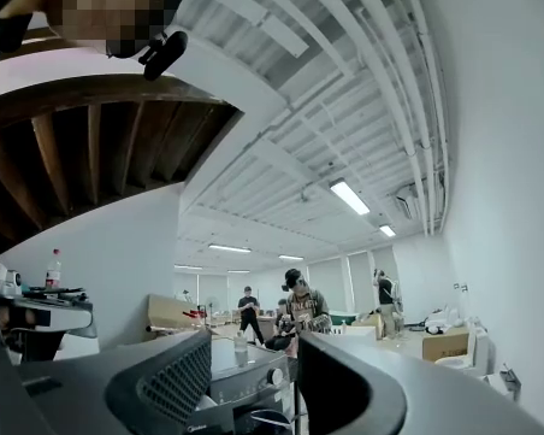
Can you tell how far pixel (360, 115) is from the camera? Approximately 1.60 metres.
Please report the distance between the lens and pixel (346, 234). Approximately 4.84 metres.
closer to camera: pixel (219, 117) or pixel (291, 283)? Pixel (219, 117).
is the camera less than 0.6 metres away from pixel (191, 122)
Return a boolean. False
